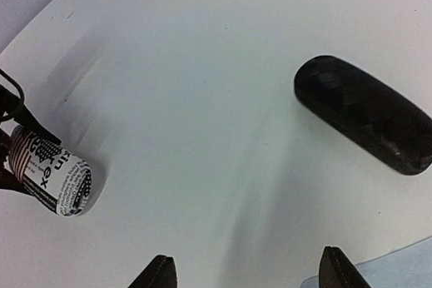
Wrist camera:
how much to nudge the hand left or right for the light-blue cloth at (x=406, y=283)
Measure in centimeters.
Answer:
right by 13.5 cm
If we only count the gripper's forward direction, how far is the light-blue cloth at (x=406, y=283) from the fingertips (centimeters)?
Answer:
4.3 cm
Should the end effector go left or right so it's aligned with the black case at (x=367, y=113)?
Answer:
right
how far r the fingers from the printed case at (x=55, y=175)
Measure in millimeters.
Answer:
221 mm
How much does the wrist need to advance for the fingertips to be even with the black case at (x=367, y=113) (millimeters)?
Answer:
157 mm
